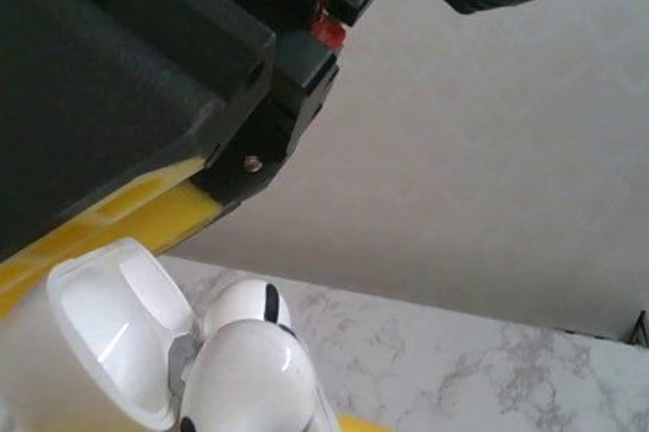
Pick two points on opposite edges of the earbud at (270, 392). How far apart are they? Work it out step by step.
Physical span: about 1.4 cm
Opposite edges: (185, 392), (317, 392)
Apparent span = 317 - 185 = 132 px
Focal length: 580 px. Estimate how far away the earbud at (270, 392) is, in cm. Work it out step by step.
Distance = focal length * physical span / apparent span = 580 * 1.4 / 132 = 6.2 cm
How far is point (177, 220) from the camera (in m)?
0.146
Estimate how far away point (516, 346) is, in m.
0.599
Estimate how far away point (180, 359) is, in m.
0.071
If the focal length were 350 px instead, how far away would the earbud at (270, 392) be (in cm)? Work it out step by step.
Distance = focal length * physical span / apparent span = 350 * 1.4 / 132 = 3.7 cm
